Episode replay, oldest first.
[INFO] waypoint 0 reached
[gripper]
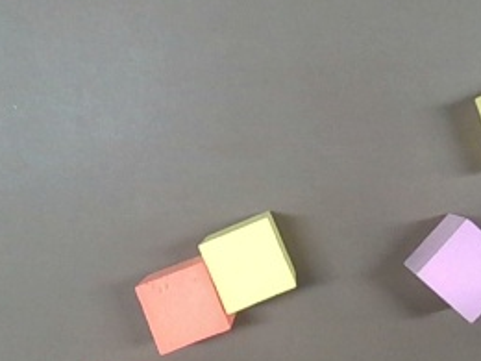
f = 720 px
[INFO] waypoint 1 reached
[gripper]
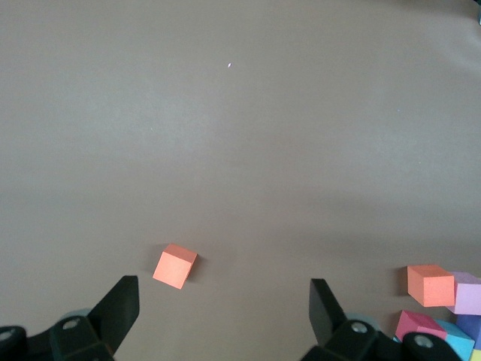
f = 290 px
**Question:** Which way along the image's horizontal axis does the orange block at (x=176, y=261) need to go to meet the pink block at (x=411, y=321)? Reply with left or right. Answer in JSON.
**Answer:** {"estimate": "right"}

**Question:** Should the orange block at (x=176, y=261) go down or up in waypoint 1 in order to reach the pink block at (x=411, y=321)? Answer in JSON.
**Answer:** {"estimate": "down"}

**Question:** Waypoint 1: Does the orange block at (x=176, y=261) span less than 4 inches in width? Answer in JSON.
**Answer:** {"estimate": true}

